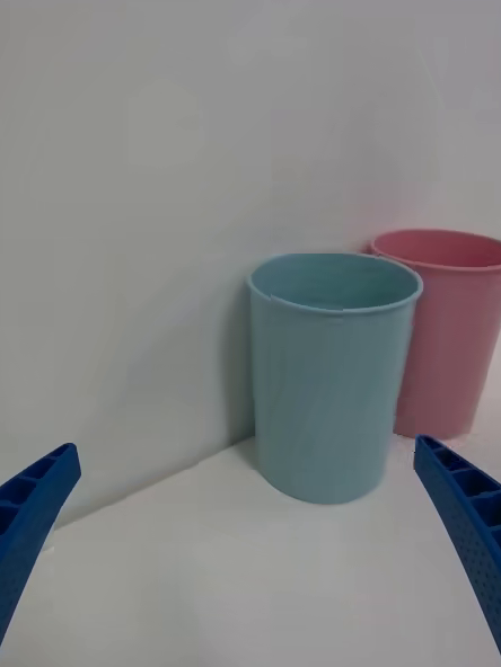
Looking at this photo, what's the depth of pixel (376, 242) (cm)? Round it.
Roughly 55cm.
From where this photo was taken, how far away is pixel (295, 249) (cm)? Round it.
Roughly 50cm.
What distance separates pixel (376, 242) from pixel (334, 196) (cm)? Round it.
Roughly 9cm.
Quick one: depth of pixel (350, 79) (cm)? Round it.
Roughly 46cm.
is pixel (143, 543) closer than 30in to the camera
Yes.
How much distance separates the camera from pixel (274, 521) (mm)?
Roughly 441mm.
